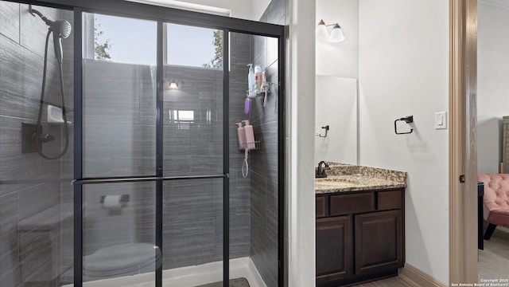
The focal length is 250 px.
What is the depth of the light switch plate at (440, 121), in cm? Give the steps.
Endpoints: (441, 111), (441, 129)
Physical size ≈ 13.4 cm
Size in pixels = 129 − 111 = 18 px
Depth = focal length × physical size / size in pixels = 250 × 13.4 / 18 = 186.1 cm
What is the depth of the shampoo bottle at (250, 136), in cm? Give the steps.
Endpoints: (247, 119), (250, 150)
Physical size ≈ 26.9 cm
Size in pixels = √((250 − 247)² + (150 − 119)²) = 31 px
Depth = focal length × physical size / size in pixels = 250 × 26.9 / 31 = 216.9 cm
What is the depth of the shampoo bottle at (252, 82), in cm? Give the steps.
Endpoints: (251, 63), (252, 97)
Physical size ≈ 30.2 cm
Size in pixels = √((252 − 251)² + (97 − 63)²) = 34 px
Depth = focal length × physical size / size in pixels = 250 × 30.2 / 34 = 222.1 cm
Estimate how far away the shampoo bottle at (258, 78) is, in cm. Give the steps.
Endpoints: (258, 64), (258, 92)
Physical size ≈ 23.0 cm
Size in pixels = 92 − 64 = 28 px
Depth = focal length × physical size / size in pixels = 250 × 23.0 / 28 = 205.4 cm
